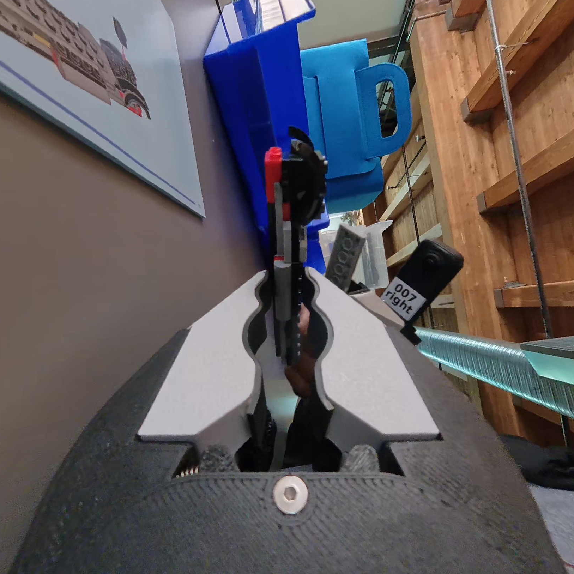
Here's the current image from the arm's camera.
> Compute the norm of the vector from pixel (502, 129) to pixel (129, 517). Use centimeters.
around 488.5 centimetres
> What distance is pixel (480, 113) from the camera at (centimeters)?
around 373.0 centimetres
> Checking: how far is pixel (364, 65) from my camera right now (centimeters)?
around 63.6 centimetres
